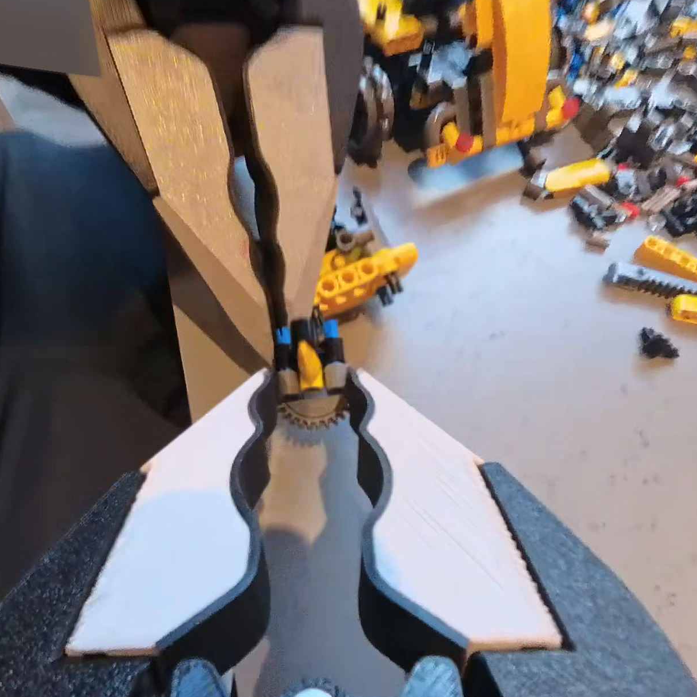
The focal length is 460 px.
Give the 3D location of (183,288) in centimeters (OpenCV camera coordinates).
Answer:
(-7.5, -2.3, 20.6)

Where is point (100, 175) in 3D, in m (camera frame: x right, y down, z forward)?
(-0.194, -0.126, 0.369)

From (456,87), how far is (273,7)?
0.112 metres

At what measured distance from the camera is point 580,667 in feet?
0.186

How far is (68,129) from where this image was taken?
1.285 meters

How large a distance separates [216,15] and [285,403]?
4.70 inches

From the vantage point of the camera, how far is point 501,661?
2.23 inches

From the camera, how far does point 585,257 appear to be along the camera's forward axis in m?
0.244

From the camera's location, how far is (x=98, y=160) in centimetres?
37.9

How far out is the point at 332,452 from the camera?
0.564ft

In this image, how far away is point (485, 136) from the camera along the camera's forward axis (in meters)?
0.244

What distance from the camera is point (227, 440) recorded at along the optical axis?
0.099m

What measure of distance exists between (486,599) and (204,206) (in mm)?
130

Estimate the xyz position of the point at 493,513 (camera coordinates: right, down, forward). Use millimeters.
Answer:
(26, 31, 82)

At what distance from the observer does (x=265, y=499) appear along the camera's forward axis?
0.159 m
